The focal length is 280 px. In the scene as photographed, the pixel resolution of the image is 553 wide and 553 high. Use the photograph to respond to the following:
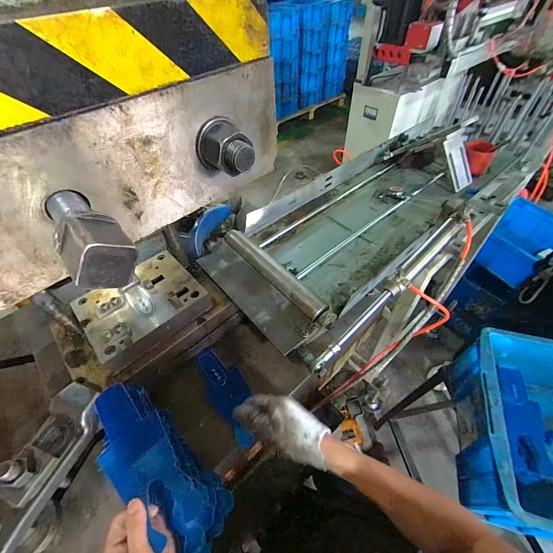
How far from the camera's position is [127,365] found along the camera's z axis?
1.531 feet

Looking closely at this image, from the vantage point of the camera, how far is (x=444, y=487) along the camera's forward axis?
1.117 metres

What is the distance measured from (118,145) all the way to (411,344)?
154.4cm

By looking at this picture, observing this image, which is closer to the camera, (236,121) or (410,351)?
(236,121)

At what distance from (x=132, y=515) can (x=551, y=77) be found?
85.32 inches

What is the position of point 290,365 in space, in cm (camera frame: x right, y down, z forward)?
(2.8, 17.1, 54.2)

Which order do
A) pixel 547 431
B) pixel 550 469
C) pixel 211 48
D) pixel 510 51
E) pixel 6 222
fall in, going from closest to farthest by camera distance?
pixel 6 222 < pixel 211 48 < pixel 550 469 < pixel 547 431 < pixel 510 51

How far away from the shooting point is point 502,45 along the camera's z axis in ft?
4.398

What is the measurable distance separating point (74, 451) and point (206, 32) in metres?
0.523

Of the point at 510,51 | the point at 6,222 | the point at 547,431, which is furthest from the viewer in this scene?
the point at 510,51

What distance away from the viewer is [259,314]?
522 mm

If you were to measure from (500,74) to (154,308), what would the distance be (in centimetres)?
188.7

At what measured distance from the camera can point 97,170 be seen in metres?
0.198

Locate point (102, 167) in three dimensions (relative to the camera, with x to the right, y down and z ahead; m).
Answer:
(-0.123, -0.077, 0.199)

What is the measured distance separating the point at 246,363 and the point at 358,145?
1557 millimetres

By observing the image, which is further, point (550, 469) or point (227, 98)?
point (550, 469)

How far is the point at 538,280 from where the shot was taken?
2.545 ft

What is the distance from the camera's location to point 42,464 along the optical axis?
0.373 m

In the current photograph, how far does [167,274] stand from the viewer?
0.556 m

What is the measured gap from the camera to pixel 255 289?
0.563m

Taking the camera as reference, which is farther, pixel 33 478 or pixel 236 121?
pixel 33 478

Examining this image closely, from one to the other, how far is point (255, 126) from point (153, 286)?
379 millimetres

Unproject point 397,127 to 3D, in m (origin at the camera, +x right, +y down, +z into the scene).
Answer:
(0.630, -0.775, 1.472)
